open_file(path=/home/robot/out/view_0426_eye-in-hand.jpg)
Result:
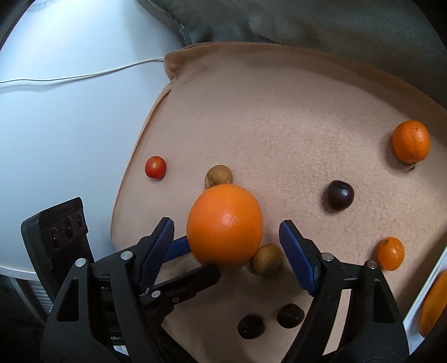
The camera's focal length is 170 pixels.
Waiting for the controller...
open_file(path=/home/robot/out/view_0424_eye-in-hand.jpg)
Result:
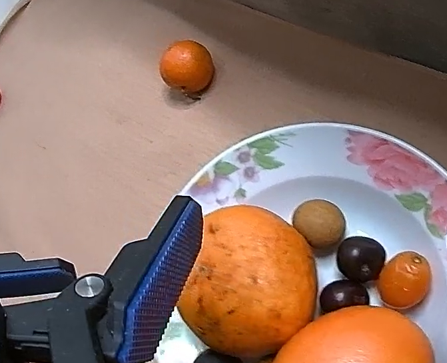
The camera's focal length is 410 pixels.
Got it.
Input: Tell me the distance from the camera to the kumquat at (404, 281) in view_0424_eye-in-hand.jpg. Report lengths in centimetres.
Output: 16.6 centimetres.
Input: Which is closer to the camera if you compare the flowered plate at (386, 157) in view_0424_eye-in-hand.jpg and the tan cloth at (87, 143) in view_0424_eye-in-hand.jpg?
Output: The flowered plate.
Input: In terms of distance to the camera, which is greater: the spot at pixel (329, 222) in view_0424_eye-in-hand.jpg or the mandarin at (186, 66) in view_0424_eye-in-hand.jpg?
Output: The mandarin at (186, 66) in view_0424_eye-in-hand.jpg.
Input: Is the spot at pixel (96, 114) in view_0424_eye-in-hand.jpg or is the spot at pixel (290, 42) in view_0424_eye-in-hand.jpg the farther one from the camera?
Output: The spot at pixel (96, 114) in view_0424_eye-in-hand.jpg.
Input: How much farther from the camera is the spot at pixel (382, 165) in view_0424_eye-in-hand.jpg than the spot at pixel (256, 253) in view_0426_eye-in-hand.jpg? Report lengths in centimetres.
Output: 5.4 centimetres.
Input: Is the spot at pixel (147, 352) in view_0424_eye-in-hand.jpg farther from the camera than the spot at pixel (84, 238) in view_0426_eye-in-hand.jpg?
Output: No.
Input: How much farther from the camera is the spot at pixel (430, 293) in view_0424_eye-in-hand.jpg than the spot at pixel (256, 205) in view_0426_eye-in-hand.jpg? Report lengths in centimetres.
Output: 3.5 centimetres.
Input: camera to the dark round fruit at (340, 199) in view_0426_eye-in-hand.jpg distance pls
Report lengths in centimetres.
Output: 10.2 centimetres.
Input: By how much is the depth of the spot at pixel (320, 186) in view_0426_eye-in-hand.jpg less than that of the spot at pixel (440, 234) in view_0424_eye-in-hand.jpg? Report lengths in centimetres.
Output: 4.3 centimetres.
